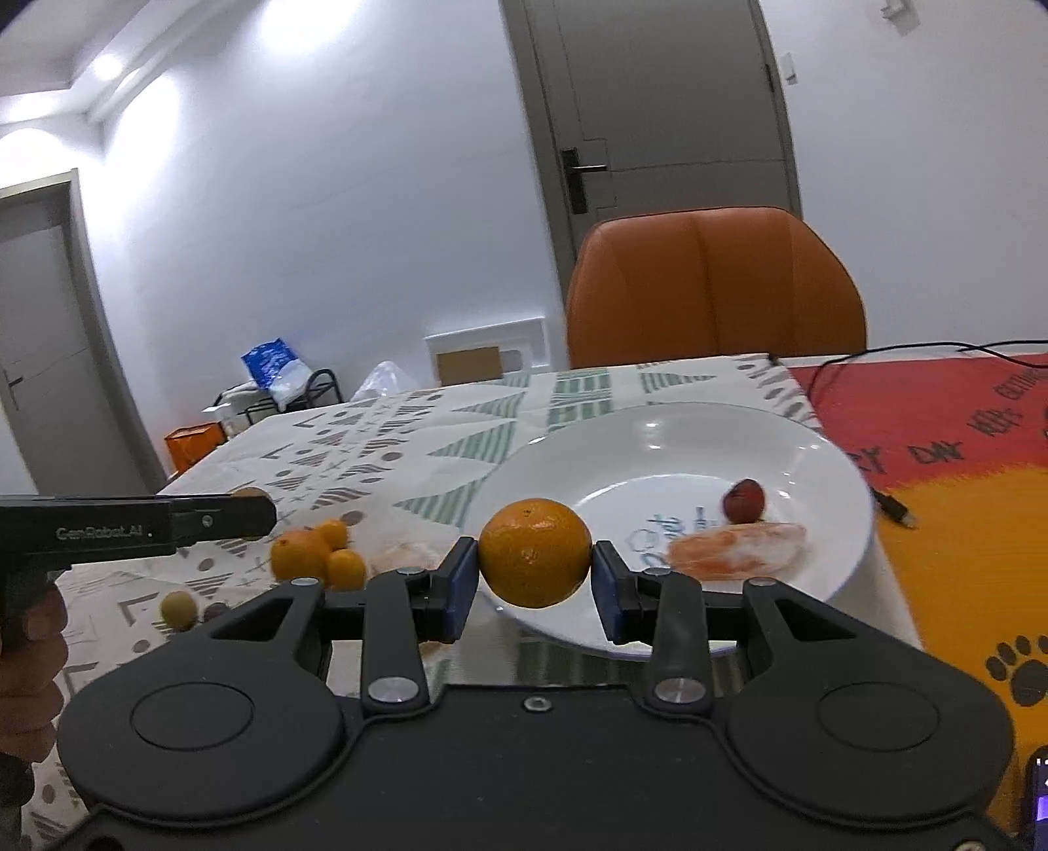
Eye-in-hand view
If the orange at pixel x=536, y=542 were moved halfway toward the peeled tangerine at pixel x=747, y=550, would it then be right of the peeled tangerine at pixel x=747, y=550 in the camera's view?
No

If the robot turned its wrist camera as little as possible so that the peeled tangerine at pixel x=747, y=550 ended up dead centre, would it turn left or right?
Right

A robot reported the orange at pixel x=536, y=542 as the more distant object compared with the peeled tangerine at pixel x=747, y=550. Was that report accurate?
No

